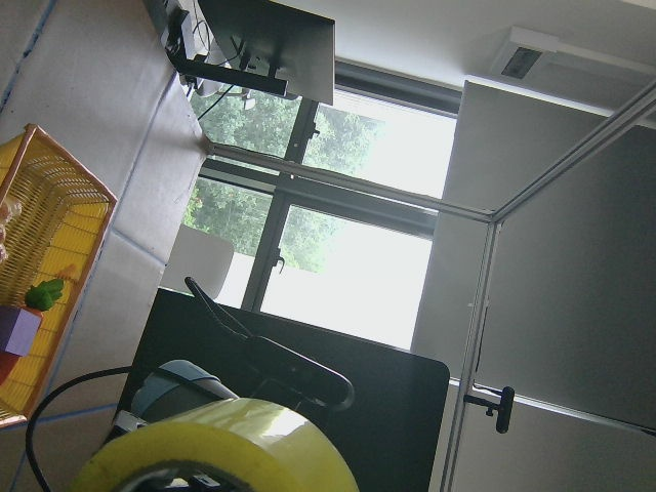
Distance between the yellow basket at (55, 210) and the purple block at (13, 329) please About 222 mm.
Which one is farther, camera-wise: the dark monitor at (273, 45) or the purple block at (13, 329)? The dark monitor, by depth.
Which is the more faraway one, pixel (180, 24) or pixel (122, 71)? The more distant is pixel (180, 24).
